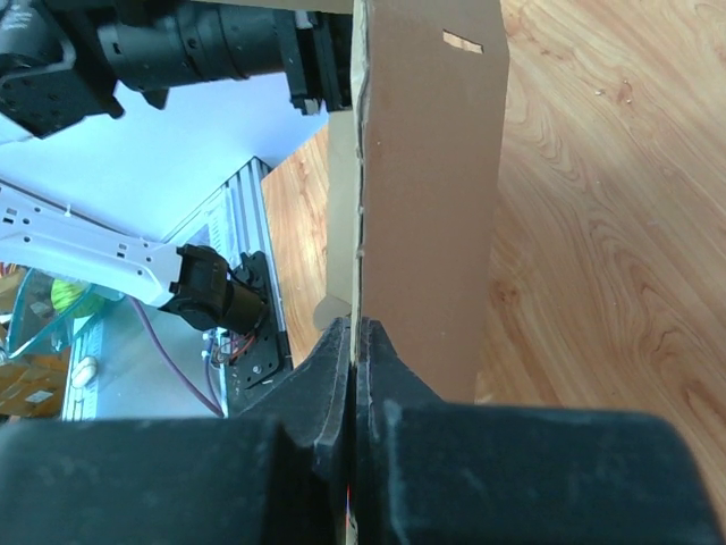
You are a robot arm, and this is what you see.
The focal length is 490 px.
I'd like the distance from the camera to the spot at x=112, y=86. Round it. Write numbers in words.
twenty-nine centimetres
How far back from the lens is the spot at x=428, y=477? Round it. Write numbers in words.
three centimetres
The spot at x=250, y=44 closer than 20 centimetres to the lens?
no
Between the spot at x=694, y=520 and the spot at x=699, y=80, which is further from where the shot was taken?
the spot at x=699, y=80
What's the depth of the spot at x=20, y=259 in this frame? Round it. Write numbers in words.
forty-seven centimetres
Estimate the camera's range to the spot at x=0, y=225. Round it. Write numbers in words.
forty-five centimetres
